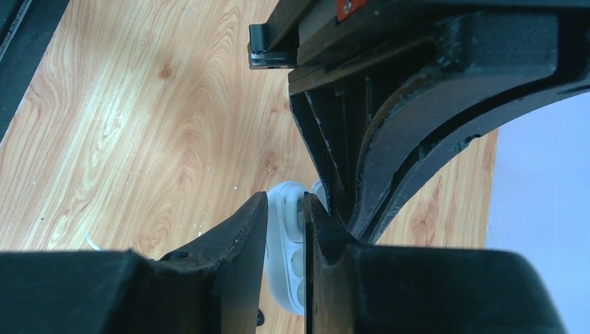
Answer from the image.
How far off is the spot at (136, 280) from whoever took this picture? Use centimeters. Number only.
4.0
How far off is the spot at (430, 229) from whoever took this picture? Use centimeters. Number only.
49.3
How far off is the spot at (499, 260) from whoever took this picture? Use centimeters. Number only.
3.3
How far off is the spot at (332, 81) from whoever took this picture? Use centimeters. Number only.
9.1
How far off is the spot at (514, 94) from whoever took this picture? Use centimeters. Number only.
6.4
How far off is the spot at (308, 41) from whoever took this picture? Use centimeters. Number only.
8.0
